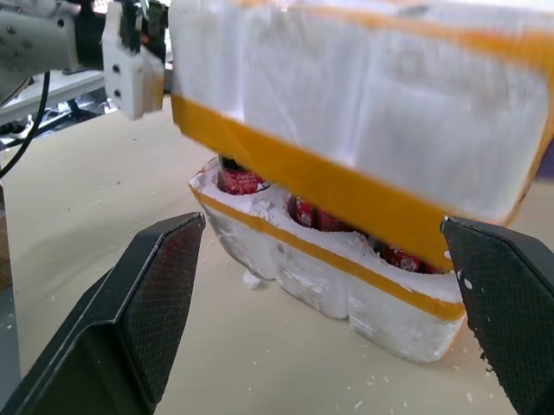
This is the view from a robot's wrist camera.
Between pixel (325, 225) and pixel (515, 290), the one closer to the camera is pixel (515, 290).
From where the picture was taken, pixel (270, 241) is about twenty-eight centimetres away.
From the lens, pixel (22, 20) is about twenty-five centimetres away.
Given pixel (480, 314) and pixel (347, 292), the farther one from the lens is pixel (347, 292).
